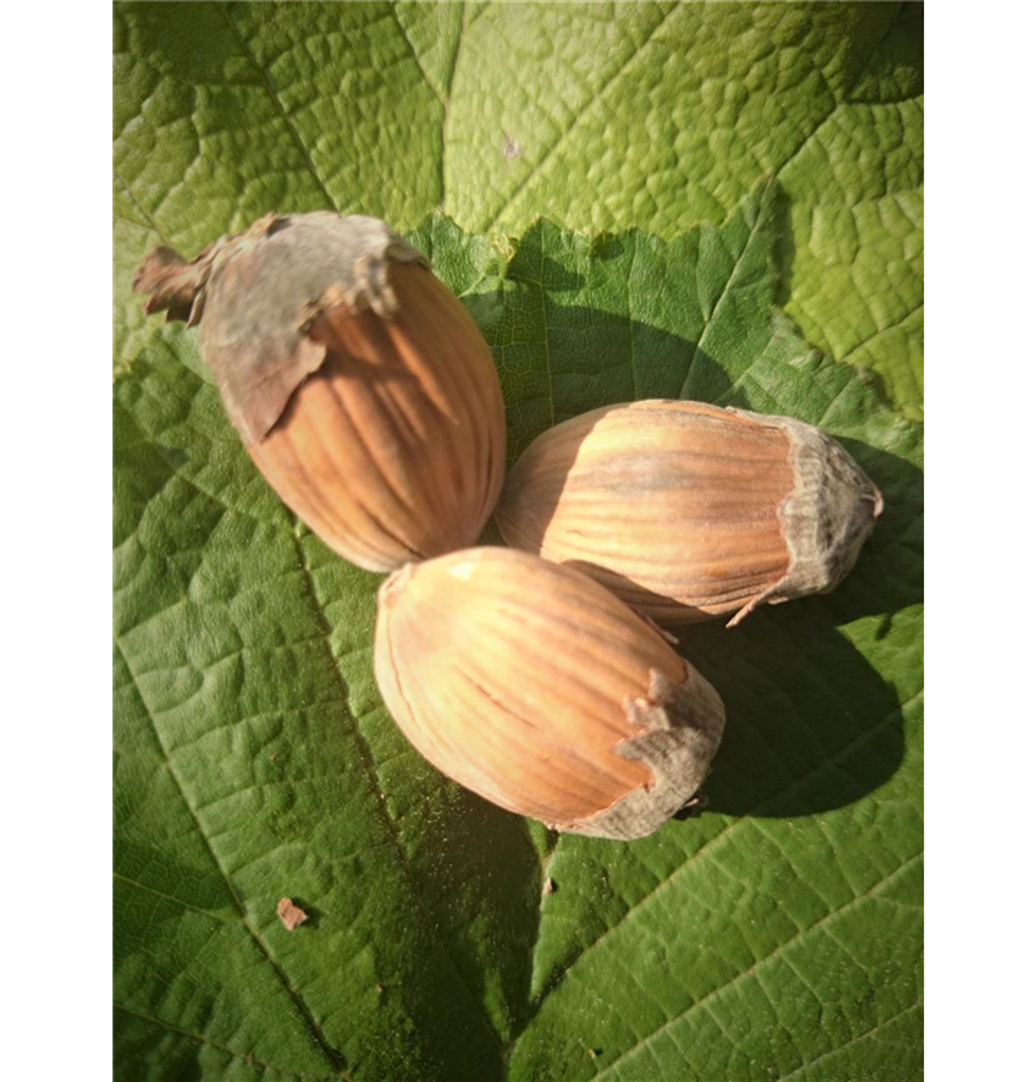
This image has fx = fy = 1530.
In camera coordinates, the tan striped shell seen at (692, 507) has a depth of 9.8 centimetres.
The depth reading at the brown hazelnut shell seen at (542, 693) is 9.3 centimetres.
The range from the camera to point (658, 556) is 9.8 centimetres.
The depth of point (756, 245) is 11.4 centimetres.
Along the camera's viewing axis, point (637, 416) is 10.1 centimetres out.
